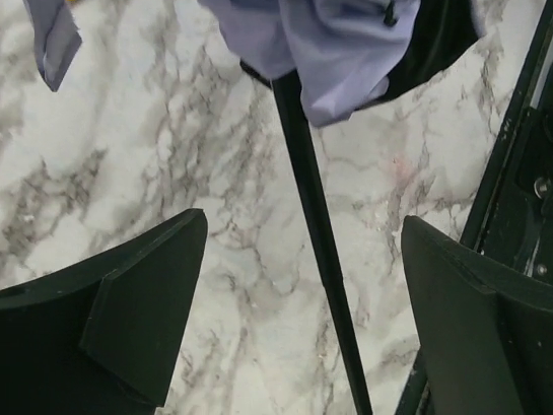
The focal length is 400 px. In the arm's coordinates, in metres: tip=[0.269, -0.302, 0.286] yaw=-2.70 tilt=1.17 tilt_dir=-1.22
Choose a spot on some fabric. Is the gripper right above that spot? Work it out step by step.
Fabric: pixel (322, 4)
Going straight down, the gripper lands at: (260, 269)
Offset right in the image ≈ -0.006 m (measured in the arm's xy plane; from this camera angle, the point appears right of the landing spot)
Offset up in the image ≈ 0.041 m
Image right, in the arm's axes = (cos(yaw), sin(yaw)) = (cos(-2.70), sin(-2.70)) = (-0.904, -0.427)
Image up, in the arm's axes = (-sin(yaw), cos(yaw)) = (0.427, -0.904)
Move = offset right × image right + offset up × image up = -0.006 × (-0.904, -0.427) + 0.041 × (0.427, -0.904) = (0.023, -0.035) m
Goal = tip + move = (0.269, -0.302) + (0.023, -0.035) = (0.292, -0.337) m
Distance to move = √(0.023² + (-0.035)²) = 0.042 m
Lined up (within 0.02 m)? 0.042 ≥ 0.02, so no
